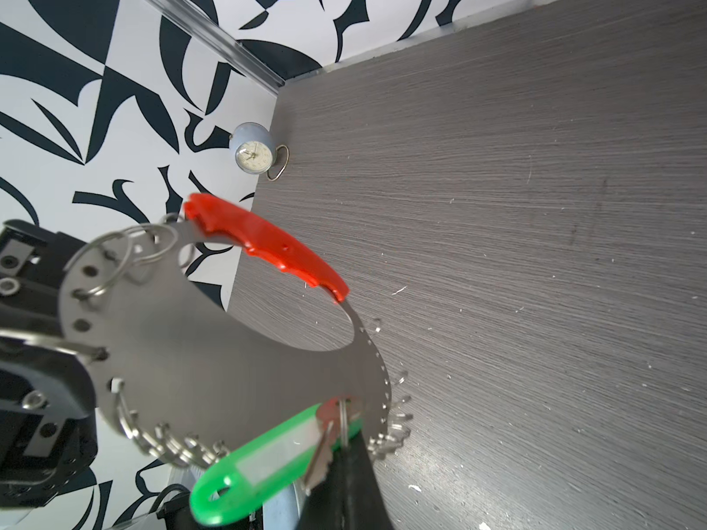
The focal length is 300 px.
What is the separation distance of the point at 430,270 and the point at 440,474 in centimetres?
21.4

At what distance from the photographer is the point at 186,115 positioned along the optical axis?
1.999ft

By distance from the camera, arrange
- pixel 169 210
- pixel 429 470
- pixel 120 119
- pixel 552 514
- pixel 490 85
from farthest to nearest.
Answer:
1. pixel 169 210
2. pixel 120 119
3. pixel 490 85
4. pixel 429 470
5. pixel 552 514

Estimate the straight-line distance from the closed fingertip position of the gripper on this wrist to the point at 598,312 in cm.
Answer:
27.6

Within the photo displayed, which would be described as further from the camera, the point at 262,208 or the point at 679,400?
the point at 262,208

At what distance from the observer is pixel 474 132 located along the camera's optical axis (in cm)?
36.4

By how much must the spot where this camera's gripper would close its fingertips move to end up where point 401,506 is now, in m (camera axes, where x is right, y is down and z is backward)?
(0.060, 0.215, -0.253)

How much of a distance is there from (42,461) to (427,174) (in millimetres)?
408

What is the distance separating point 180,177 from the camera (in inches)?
24.43

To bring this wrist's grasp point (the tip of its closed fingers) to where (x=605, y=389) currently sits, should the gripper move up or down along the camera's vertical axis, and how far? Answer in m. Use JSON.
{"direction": "down", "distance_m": 0.047}

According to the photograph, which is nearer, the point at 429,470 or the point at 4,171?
the point at 429,470

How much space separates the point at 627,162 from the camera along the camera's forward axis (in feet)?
0.882

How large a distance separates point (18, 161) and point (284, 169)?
41.2 cm

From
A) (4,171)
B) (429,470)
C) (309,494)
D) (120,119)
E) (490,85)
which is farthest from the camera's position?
(120,119)

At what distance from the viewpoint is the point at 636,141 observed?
0.876ft

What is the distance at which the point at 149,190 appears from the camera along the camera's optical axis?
23.01 inches

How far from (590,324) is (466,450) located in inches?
6.58

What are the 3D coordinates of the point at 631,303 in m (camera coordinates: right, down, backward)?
(0.231, 0.030, -0.251)

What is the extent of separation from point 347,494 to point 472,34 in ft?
1.582

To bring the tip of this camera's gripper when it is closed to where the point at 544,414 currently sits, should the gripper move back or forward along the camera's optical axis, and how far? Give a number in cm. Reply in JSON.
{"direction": "forward", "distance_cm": 18.2}

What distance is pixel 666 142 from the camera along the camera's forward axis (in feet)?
0.839

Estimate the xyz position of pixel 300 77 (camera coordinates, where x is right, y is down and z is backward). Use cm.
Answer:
(-11.7, -38.2, -64.6)

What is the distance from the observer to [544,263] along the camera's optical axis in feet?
0.971

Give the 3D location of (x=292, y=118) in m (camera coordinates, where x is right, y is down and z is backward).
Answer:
(-0.130, -0.290, -0.626)

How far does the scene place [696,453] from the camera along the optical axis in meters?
0.217

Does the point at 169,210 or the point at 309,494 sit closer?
the point at 309,494

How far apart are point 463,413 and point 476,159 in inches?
10.70
